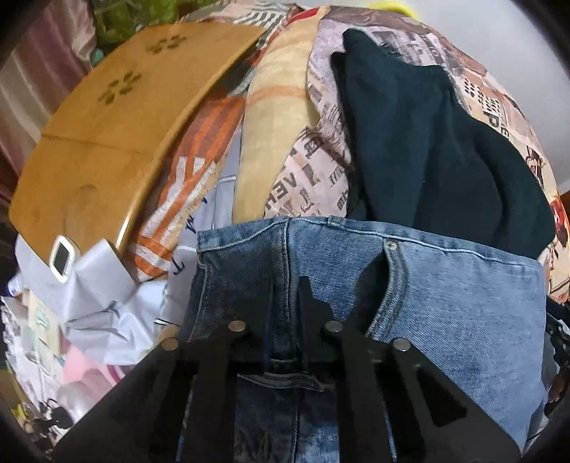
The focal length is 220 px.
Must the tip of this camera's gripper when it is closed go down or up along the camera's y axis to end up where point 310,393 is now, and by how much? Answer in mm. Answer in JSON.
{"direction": "down", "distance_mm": 48}

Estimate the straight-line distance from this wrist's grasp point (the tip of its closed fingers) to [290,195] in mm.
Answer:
70

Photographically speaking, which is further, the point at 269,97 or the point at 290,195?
the point at 269,97

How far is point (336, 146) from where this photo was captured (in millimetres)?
181

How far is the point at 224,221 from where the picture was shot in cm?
18.3

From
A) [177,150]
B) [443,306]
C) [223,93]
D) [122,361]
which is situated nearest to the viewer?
[443,306]

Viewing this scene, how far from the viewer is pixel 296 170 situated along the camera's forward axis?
16.8 cm

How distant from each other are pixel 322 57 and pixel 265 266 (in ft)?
0.857

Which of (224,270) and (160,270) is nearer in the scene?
(224,270)

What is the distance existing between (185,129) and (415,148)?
0.838 ft

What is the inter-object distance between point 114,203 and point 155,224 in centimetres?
5.4

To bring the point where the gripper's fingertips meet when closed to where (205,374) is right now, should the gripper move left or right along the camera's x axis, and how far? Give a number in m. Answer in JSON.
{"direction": "left", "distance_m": 0.023}

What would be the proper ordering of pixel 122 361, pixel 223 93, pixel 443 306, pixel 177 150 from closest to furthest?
pixel 443 306 → pixel 122 361 → pixel 177 150 → pixel 223 93

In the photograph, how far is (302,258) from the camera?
0.409ft

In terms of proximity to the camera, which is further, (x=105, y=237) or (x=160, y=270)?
(x=160, y=270)

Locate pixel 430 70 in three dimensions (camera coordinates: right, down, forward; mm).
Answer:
(207, -229, 197)

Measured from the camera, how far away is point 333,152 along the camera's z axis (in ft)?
0.596

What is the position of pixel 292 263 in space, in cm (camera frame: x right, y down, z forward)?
(0.3, 1.8, 11.9)

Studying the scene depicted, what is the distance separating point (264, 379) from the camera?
0.289ft

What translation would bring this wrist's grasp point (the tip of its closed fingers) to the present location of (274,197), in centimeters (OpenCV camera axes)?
(-0.8, -5.9, 3.1)

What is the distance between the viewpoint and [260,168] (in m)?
0.168

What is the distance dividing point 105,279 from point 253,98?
9.16 inches

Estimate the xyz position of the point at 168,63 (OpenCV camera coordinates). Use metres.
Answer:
(-0.184, -0.262, 0.230)

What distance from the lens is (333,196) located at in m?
0.179

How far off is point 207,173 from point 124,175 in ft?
0.309

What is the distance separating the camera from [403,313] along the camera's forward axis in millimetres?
97
